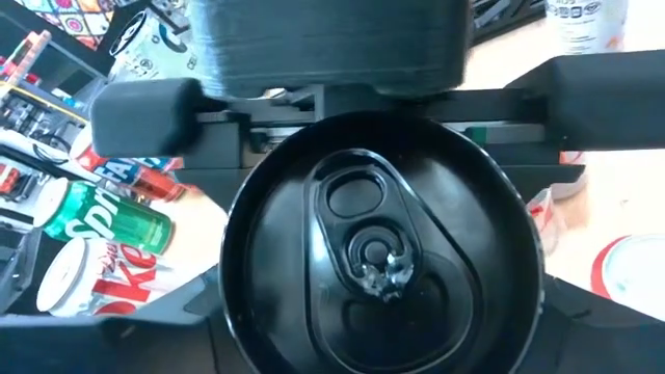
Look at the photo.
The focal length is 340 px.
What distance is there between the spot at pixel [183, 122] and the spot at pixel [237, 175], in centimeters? 2.4 centimeters
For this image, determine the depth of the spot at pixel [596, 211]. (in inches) 12.2 inches
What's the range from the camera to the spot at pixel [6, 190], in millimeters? 3356 millimeters
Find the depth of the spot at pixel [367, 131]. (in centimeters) 7.1 centimeters
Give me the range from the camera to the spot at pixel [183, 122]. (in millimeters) 107 millimeters
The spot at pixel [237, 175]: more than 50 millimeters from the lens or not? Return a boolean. true
